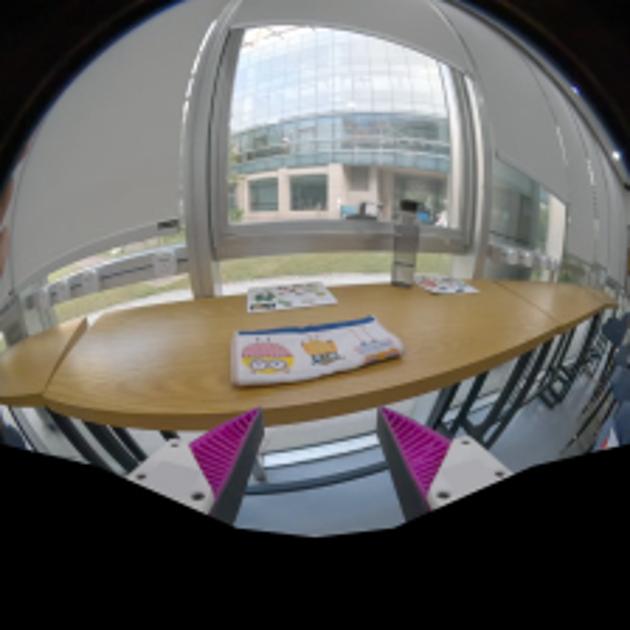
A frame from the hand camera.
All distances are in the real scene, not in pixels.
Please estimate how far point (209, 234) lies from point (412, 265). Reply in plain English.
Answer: In the real scene, point (209, 234) and point (412, 265) are separated by 56.2 centimetres, point to point.
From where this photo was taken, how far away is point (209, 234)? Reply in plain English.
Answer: Relative to the camera, point (209, 234) sits at a depth of 58.7 centimetres.
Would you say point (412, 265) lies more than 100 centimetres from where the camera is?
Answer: No.
